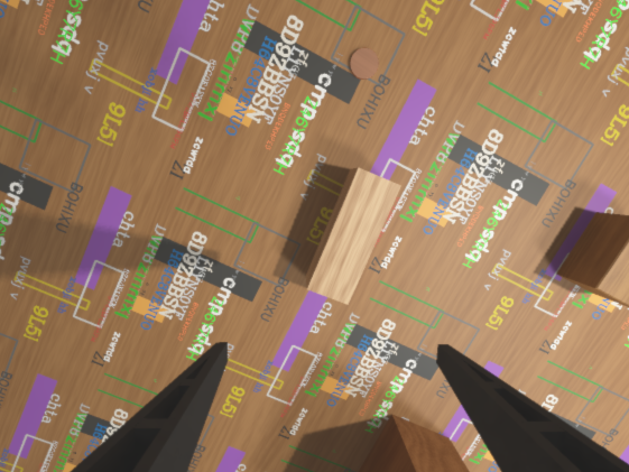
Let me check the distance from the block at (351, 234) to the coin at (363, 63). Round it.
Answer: 11cm
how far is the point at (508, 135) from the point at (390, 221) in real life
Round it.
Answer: 10cm
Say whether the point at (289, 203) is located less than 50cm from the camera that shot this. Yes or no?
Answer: yes
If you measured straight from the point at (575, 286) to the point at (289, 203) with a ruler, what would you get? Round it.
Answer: 22cm
